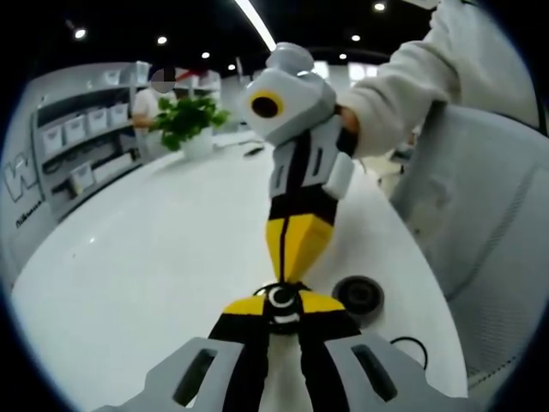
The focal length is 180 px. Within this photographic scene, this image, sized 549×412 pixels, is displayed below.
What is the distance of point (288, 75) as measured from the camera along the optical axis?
0.361ft

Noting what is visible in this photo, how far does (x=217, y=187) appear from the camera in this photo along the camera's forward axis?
379 mm

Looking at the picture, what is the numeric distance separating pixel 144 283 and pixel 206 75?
15.495ft

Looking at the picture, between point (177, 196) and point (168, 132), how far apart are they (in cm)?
42.9

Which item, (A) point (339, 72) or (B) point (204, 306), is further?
(A) point (339, 72)

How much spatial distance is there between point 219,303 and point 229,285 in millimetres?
22

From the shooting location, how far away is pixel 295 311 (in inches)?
4.40

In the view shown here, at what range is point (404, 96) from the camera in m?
0.17

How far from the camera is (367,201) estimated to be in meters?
0.27

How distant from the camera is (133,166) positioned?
5.843 ft

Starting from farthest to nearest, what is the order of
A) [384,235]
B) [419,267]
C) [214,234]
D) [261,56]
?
[261,56] → [214,234] → [384,235] → [419,267]

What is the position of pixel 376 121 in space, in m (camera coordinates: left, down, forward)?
(-0.112, -0.103, 0.170)

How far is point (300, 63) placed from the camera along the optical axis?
0.11 meters

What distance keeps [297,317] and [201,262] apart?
12.8 cm

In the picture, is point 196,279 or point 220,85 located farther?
point 220,85

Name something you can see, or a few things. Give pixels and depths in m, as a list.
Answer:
- wheel [280,299]: 0.121 m

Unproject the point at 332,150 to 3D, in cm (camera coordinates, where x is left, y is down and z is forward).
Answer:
(-3.8, -4.3, 12.1)

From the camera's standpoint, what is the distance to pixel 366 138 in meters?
0.18
